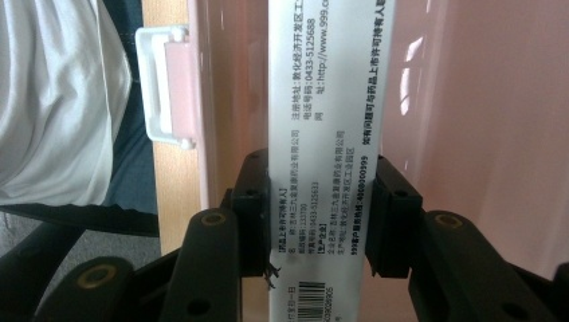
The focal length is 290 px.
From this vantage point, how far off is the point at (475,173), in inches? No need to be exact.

7

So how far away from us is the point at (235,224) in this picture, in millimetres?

70

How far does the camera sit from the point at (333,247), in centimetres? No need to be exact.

8

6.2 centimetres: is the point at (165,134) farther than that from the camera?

Yes

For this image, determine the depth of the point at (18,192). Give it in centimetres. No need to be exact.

28

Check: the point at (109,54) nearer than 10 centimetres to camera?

No

